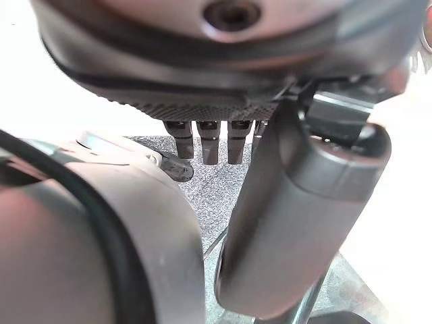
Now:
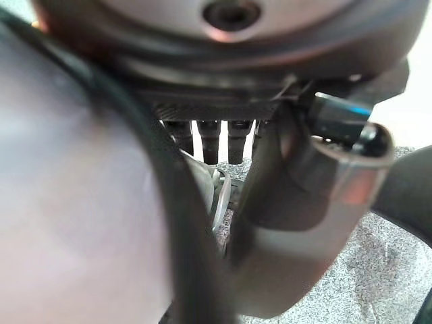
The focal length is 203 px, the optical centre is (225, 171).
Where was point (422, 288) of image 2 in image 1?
hidden
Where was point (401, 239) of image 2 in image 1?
hidden
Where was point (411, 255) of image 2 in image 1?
hidden
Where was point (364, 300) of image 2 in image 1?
hidden
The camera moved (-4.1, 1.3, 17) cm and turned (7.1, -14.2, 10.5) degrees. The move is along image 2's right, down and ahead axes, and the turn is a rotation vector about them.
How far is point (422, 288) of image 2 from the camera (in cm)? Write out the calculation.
Match in image 1: hidden, so can't triangulate
Depth by eye ~ 49.7 cm
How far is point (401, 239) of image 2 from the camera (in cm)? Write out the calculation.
Match in image 1: hidden, so can't triangulate
Depth by eye ~ 49.7 cm
